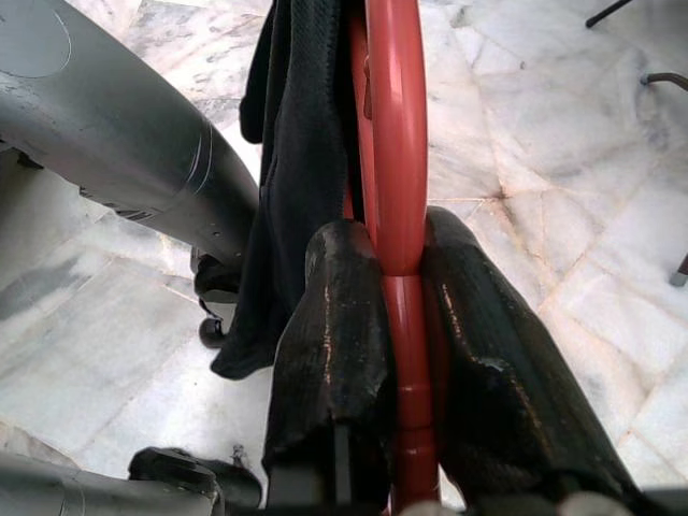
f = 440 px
viewer distance to the red bar at (396, 140) = 0.067 m
the spot at (75, 57) z distance from camera = 0.213 m
the spot at (321, 111) depth estimate = 0.100 m
nearest pick (the spot at (30, 203), the spot at (515, 292)) = the spot at (515, 292)
the spot at (421, 257) camera depth = 0.075 m
estimated depth of the spot at (664, 139) = 1.103 m
